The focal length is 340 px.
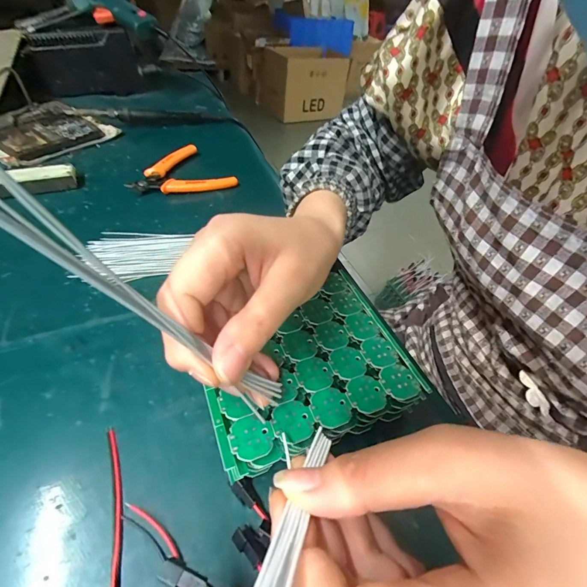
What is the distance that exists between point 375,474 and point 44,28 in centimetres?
71.6

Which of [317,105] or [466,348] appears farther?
[317,105]

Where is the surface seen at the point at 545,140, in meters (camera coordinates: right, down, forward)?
(0.149, -0.091, 0.200)

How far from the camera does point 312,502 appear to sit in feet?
0.369

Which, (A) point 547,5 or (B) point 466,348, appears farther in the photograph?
(B) point 466,348

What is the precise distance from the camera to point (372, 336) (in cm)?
22.0

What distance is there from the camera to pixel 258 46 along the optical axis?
2176 mm

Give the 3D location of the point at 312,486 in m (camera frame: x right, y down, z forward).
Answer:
(0.007, 0.066, 0.116)

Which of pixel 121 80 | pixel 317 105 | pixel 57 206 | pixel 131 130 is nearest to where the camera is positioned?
pixel 57 206

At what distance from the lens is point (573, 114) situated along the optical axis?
7.43 inches

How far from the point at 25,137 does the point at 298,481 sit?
1.757 ft

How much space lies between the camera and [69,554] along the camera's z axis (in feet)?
0.538

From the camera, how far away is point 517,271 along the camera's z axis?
0.214 metres

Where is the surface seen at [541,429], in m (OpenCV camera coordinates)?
(0.196, 0.108, 0.266)

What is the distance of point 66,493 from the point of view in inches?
7.13

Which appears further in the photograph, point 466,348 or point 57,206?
point 57,206

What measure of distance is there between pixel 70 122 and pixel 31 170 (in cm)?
14.9

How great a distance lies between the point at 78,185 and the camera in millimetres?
386

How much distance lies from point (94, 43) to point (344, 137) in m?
0.484

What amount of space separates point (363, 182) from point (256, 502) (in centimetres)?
24.4

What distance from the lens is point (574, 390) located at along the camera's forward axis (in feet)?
0.673

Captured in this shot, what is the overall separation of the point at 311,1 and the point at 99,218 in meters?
2.551

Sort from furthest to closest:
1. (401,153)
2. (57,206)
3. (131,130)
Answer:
1. (131,130)
2. (57,206)
3. (401,153)
